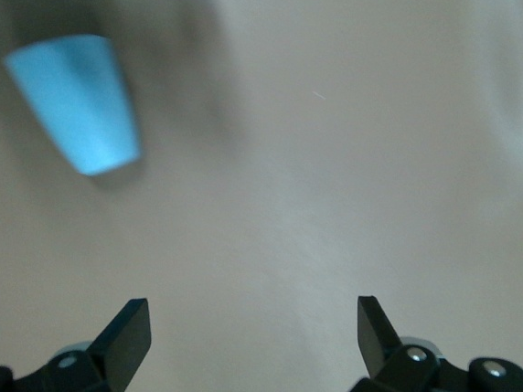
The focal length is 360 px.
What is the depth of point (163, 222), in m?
0.364
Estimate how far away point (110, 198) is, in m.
0.355
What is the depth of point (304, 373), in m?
0.407
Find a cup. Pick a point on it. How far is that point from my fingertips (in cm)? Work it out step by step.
Where the fingertips would meet: pixel (254, 302), depth ≈ 16.4 cm
Cup: pixel (75, 104), depth ≈ 28.0 cm
Ahead = object depth − fingertip depth = 28.0 − 16.4 = 11.6 cm
Right of the fingertips ≈ -15.0 cm
Down from the fingertips ≈ -11.5 cm
Straight-line distance = √(ahead² + right² + down²) = √(11.6² + (-15.0)² + (-11.5)²) = 22.2 cm
